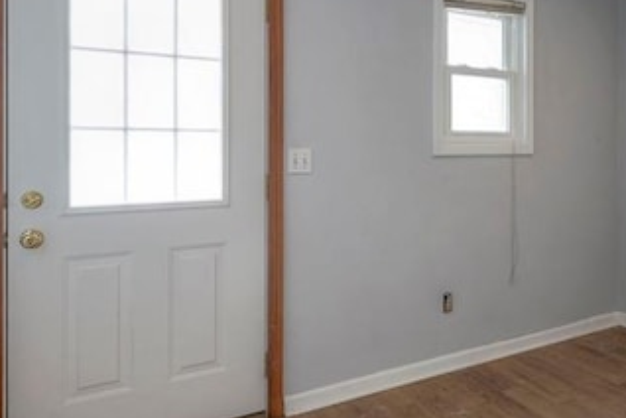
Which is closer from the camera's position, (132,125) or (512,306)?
(132,125)

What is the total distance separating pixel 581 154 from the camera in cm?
329

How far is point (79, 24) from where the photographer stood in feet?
7.25

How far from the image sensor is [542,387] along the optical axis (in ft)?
8.93

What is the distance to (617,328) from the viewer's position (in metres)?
3.45

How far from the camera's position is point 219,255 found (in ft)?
8.20

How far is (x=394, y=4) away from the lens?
8.77ft

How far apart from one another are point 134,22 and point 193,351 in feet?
4.55

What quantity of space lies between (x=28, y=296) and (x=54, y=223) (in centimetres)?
27

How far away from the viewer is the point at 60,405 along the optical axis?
7.73ft

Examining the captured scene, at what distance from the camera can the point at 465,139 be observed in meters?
2.94

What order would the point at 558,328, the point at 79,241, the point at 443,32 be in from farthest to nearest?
the point at 558,328 > the point at 443,32 > the point at 79,241

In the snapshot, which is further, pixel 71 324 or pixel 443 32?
pixel 443 32

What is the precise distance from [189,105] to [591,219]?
8.67ft

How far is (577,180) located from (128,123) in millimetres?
2661

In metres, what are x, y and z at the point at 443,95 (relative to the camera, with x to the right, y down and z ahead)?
(0.73, -0.63, 2.85)

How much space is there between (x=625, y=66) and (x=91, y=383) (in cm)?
351

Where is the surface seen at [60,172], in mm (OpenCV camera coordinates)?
(-913, -155, 2243)

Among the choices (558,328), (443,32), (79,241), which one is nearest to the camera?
(79,241)

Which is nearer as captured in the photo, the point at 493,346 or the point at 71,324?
the point at 71,324

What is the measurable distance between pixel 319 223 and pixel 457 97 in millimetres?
1089

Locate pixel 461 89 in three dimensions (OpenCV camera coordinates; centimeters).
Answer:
(86, -69, 294)

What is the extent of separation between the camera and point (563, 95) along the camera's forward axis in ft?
10.4
